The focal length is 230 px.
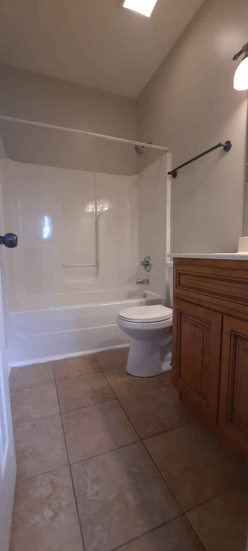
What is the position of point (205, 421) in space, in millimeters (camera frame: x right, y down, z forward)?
(382, 684, 1067)

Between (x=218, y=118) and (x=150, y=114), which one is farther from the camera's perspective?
(x=150, y=114)

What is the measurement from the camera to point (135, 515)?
0.78m

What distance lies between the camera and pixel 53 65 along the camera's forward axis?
213 cm

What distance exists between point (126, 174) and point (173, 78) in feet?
3.31

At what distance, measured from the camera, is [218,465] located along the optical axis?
958 mm

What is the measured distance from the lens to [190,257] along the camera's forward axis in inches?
44.0

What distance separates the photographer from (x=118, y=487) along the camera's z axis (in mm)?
873

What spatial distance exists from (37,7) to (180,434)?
2839 mm

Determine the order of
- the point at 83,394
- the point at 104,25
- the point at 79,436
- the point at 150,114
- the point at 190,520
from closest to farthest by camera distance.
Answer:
the point at 190,520, the point at 79,436, the point at 83,394, the point at 104,25, the point at 150,114

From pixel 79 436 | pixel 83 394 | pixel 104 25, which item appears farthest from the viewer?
pixel 104 25

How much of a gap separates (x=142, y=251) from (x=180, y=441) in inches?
73.6

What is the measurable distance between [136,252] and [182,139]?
4.18 ft

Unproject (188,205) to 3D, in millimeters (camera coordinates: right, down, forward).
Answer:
(518, -561, 1825)

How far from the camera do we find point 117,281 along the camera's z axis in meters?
2.78

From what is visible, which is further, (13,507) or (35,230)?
(35,230)

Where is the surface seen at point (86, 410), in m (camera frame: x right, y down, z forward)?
(-0.21, 0.76, 1.29)

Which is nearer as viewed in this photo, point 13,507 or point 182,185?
point 13,507

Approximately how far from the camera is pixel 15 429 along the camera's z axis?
3.84 feet

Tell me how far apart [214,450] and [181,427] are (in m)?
0.17

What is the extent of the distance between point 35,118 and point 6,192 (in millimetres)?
833

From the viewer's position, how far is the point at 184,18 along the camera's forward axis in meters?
1.70

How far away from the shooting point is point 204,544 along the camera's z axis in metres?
0.70
